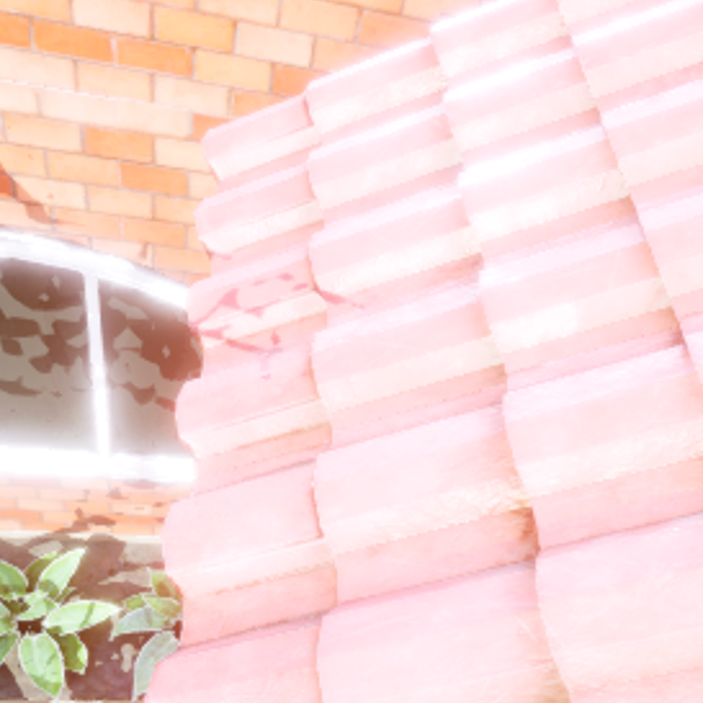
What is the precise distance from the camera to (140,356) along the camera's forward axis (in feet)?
13.1

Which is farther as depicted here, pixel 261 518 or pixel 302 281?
pixel 302 281

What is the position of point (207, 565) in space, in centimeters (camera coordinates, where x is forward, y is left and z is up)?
(181, 31, -48)

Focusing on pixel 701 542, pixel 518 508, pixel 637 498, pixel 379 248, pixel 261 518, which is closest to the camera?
pixel 701 542

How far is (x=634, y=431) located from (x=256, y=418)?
3.03ft

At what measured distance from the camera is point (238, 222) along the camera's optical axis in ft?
8.37

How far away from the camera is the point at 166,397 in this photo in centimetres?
421

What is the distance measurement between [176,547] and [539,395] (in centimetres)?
87

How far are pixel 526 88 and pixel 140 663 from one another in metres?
3.69

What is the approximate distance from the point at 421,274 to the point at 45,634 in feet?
11.4

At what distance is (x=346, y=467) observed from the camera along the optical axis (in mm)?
1757

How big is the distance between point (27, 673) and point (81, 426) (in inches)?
53.3

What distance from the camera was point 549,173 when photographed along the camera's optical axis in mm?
2046

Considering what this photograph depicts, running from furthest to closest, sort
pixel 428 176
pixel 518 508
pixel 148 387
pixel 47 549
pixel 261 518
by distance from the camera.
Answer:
pixel 47 549, pixel 148 387, pixel 428 176, pixel 261 518, pixel 518 508

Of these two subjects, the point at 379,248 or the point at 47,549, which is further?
the point at 47,549

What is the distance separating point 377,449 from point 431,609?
40 cm

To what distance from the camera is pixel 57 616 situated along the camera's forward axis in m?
4.66

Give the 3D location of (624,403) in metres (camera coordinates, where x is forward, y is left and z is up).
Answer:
(1.55, -0.53, -0.10)

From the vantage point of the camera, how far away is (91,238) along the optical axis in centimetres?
341

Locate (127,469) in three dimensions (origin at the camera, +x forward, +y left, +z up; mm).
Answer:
(4538, 1199, -666)

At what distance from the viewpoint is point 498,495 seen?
1616mm

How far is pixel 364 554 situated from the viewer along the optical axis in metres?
1.69

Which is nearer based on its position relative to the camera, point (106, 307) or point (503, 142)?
point (503, 142)
